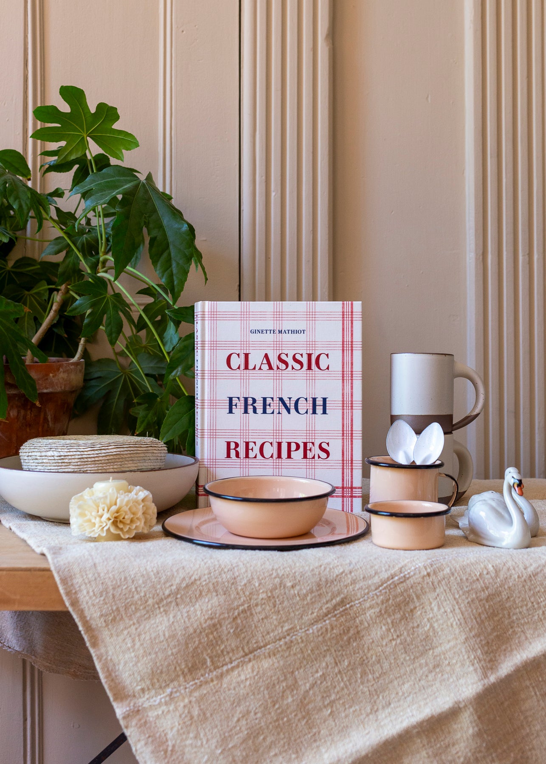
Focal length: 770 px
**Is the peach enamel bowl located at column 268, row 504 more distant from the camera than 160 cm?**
no

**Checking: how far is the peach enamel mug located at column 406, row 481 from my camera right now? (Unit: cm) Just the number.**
96.5

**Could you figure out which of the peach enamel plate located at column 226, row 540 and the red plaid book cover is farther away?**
red plaid book cover

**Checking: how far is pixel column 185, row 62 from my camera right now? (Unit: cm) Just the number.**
144.5

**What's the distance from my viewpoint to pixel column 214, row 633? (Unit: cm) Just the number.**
78.2

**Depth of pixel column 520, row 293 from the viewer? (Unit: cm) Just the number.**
151.8

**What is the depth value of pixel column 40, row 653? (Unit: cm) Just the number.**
113.5

